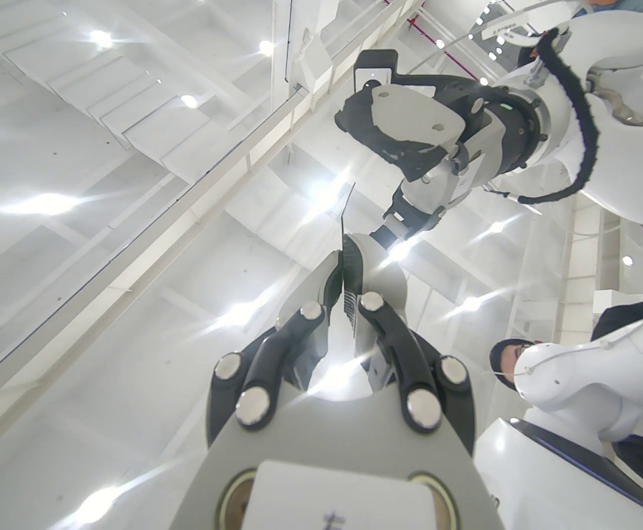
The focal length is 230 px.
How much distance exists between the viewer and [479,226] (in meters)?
5.465

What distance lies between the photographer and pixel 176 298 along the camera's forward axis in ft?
13.071

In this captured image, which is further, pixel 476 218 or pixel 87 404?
pixel 476 218

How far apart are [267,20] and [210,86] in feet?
5.912

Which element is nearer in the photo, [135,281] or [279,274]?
[135,281]

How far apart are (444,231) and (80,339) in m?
6.790

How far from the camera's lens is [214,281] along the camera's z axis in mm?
4407

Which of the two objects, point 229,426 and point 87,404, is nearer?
point 229,426

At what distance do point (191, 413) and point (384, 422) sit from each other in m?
5.173

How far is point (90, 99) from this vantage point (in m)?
3.570

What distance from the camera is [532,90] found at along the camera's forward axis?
0.526ft

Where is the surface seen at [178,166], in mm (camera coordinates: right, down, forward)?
(-2779, -1386, 3822)

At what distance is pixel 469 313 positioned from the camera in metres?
5.258

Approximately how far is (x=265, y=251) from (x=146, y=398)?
305.3 cm

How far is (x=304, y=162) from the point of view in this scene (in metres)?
5.537

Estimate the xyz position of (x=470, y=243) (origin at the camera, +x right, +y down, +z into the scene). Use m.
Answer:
(3.135, -0.100, 5.374)

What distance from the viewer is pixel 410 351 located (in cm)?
7.1
